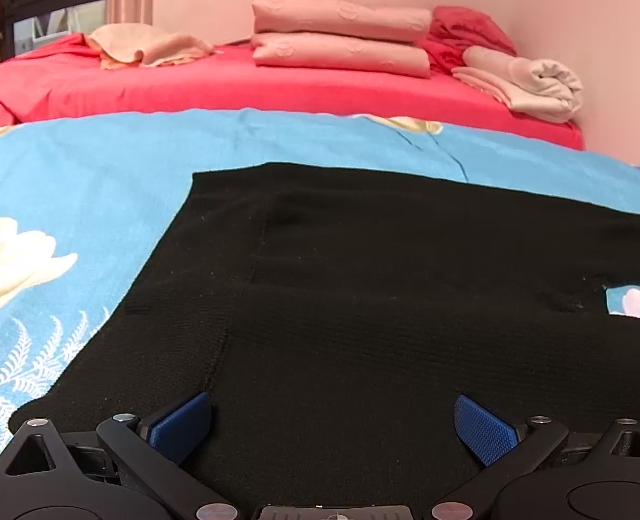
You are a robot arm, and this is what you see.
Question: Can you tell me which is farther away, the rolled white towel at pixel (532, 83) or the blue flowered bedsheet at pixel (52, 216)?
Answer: the rolled white towel

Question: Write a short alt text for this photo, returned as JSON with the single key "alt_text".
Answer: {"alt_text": "A gripper with blue pads in front of a black garment spread on a blue floral sheet, with folded bedding behind"}

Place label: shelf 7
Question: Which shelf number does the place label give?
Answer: Shelf 7

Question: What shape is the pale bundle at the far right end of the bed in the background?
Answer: It is rolled up into a rounded, cylinder-like shape.

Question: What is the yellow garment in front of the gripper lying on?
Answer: The garment is black, not yellow, and it is lying on a blue floral sheet.

